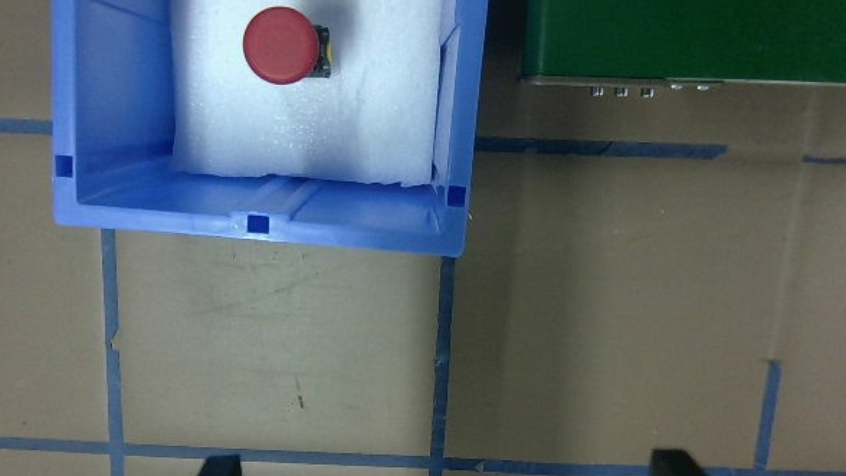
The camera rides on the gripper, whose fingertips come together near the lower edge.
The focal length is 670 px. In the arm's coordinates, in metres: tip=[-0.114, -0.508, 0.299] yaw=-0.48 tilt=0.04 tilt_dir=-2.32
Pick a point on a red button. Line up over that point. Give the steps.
Red button: pixel (279, 43)
Spot straight below the gripper: (415, 246)
Error right in the picture: about -0.069 m
Error up in the picture: about 0.125 m
Picture right, in the arm's axes = (cos(yaw), sin(yaw)) = (cos(-0.48), sin(-0.48)) = (0.887, -0.462)
Picture up, in the arm's axes = (-sin(yaw), cos(yaw)) = (0.462, 0.887)
Move = error right * picture right + error up * picture up = -0.069 * (0.887, -0.462) + 0.125 * (0.462, 0.887) = (-0.003, 0.143) m
New position = tip + move = (-0.114, -0.508) + (-0.003, 0.143) = (-0.117, -0.365) m
Distance to move = sqrt((-0.003)^2 + 0.143^2) = 0.143 m
Lined up before moving (within 0.02 m)? 0.143 >= 0.02, so no
